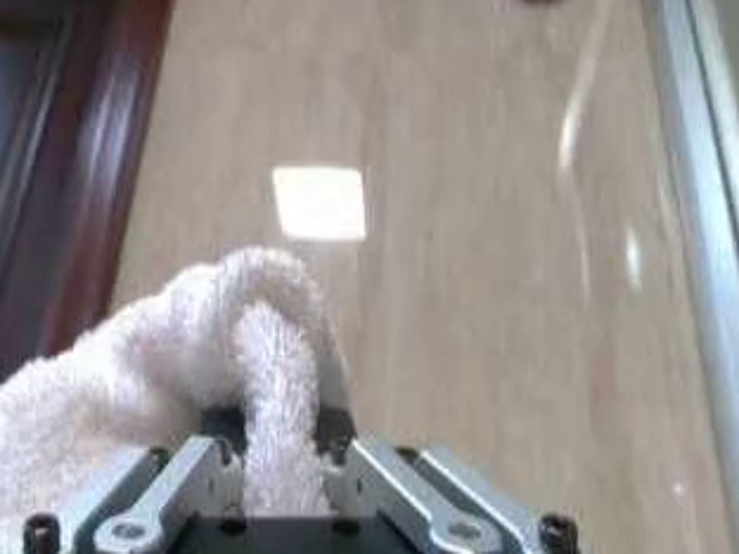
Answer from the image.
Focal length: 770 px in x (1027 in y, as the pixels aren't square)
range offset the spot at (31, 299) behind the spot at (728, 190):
14 cm
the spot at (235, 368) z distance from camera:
20 cm
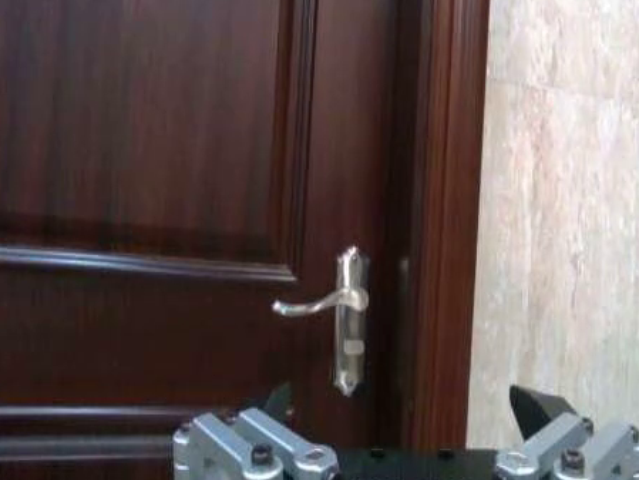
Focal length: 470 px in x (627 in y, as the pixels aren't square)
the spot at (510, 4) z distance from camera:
52 cm
